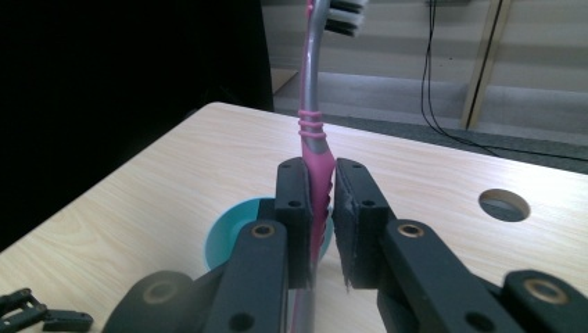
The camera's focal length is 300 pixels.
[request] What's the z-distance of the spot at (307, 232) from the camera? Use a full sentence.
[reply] The z-distance from the camera to the spot at (307, 232) is 3.0 inches.
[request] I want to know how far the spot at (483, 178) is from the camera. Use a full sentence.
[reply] Measured from the camera, the spot at (483, 178) is 14.8 inches away.
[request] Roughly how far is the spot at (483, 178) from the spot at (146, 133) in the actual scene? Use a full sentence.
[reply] A string stretched from the spot at (483, 178) to the spot at (146, 133) would measure 47.3 inches.
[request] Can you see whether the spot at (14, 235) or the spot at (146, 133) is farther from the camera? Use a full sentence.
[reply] Given the spot at (14, 235) and the spot at (146, 133), the farther one from the lens is the spot at (146, 133).
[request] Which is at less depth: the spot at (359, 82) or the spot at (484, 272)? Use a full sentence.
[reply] Of the spot at (359, 82) and the spot at (484, 272), the shallower in depth is the spot at (484, 272).
